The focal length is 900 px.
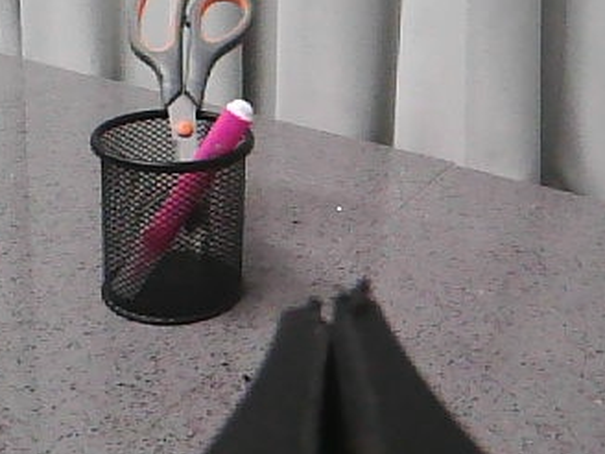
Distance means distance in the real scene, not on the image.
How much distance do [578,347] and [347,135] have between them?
13.52 inches

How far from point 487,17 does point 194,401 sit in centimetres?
39.3

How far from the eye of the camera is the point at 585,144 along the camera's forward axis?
0.73 meters

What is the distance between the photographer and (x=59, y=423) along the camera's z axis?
0.43 m

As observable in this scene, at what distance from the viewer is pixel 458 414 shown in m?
0.45

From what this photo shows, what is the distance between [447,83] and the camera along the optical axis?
2.379 feet

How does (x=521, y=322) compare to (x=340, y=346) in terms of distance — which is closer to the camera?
(x=340, y=346)

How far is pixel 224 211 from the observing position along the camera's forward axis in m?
0.51

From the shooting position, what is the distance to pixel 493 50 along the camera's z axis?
0.69 m

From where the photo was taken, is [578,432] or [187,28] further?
[187,28]

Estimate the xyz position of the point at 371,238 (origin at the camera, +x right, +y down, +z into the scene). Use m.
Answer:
(0.047, 0.008, 0.612)

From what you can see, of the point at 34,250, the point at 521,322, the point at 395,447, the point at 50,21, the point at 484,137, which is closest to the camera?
the point at 395,447

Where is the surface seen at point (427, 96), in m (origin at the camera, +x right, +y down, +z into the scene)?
(0.104, -0.108, 0.742)

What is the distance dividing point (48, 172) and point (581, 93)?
0.42m

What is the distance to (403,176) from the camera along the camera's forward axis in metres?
0.71

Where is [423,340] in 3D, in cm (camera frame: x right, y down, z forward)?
(6.7, 6.2, 50.7)

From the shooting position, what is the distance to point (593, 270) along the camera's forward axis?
58.9 centimetres

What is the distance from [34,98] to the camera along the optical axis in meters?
0.83

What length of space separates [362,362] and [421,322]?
0.43 metres

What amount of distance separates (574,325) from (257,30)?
42.5 centimetres

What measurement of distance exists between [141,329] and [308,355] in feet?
1.36

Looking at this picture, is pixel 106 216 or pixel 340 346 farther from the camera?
pixel 106 216

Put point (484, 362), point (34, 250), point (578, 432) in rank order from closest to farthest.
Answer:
point (578, 432) → point (484, 362) → point (34, 250)
